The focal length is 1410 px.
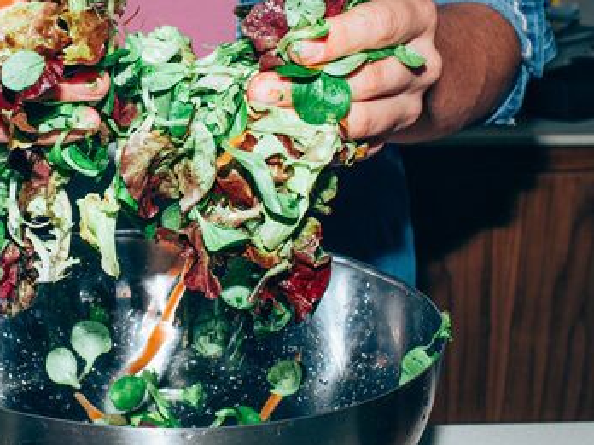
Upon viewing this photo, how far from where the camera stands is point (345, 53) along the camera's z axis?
89 centimetres

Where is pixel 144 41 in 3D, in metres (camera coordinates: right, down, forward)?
(-0.10, -0.12, 0.91)

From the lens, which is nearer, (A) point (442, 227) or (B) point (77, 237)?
(B) point (77, 237)

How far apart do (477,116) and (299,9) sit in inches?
17.4

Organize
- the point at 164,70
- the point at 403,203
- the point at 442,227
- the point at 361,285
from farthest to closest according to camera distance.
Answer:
the point at 442,227 > the point at 403,203 > the point at 361,285 > the point at 164,70

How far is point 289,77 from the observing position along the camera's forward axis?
86 cm

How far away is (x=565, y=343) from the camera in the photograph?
237 cm

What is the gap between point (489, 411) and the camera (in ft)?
7.89

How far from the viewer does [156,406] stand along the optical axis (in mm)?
1015

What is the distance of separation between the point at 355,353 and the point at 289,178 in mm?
253

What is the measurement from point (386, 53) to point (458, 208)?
54.0 inches

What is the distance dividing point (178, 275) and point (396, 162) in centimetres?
39

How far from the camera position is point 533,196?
230 centimetres

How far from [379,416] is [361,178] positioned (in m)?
0.60

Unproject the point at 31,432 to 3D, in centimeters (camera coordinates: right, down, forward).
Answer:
(-15, 12, 79)

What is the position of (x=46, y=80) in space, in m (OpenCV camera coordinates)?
(-0.15, -0.08, 0.81)

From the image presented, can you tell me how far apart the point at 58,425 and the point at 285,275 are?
210mm

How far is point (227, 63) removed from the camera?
926 millimetres

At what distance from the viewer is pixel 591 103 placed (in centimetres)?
234

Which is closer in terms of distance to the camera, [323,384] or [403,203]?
[323,384]

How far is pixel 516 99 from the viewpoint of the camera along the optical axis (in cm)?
135

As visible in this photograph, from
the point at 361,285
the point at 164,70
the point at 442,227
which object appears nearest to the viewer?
the point at 164,70

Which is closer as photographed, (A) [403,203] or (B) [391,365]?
(B) [391,365]
